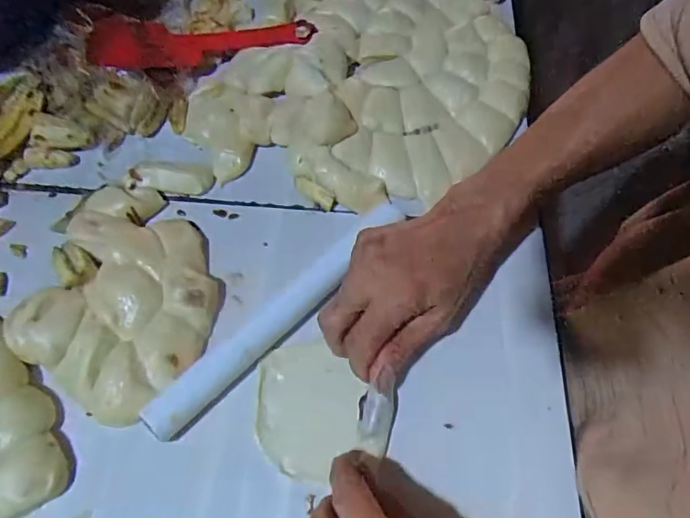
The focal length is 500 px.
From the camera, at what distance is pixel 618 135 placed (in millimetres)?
321

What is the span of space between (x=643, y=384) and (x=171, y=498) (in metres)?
0.29

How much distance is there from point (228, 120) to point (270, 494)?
298mm

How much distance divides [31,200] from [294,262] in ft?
0.72

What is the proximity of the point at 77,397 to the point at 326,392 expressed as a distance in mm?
161

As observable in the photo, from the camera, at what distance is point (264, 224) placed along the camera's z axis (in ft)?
1.31

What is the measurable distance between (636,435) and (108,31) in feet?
1.65

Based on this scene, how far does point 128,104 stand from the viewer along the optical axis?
42.5 cm

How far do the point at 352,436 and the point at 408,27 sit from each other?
0.39 meters

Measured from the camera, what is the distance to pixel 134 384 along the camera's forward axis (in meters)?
0.33

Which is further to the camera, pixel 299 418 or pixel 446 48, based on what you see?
pixel 446 48

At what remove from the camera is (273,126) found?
421mm

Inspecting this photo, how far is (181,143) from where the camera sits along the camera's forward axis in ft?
1.40

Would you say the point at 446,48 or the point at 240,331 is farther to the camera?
the point at 446,48

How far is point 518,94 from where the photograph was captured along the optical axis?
0.45 m

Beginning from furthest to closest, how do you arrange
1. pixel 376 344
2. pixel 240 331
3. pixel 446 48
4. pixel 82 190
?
1. pixel 446 48
2. pixel 82 190
3. pixel 240 331
4. pixel 376 344

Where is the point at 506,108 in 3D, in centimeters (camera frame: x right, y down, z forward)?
(14.4, -13.4, 44.0)

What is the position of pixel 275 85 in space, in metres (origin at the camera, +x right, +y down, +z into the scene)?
(-0.063, -0.156, 0.445)

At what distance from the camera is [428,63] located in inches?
18.35

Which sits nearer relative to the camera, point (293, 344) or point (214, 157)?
point (293, 344)

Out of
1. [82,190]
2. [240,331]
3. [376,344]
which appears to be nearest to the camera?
[376,344]

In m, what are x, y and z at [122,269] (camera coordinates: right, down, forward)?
(-0.157, 0.008, 0.352)

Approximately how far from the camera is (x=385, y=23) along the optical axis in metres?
0.49
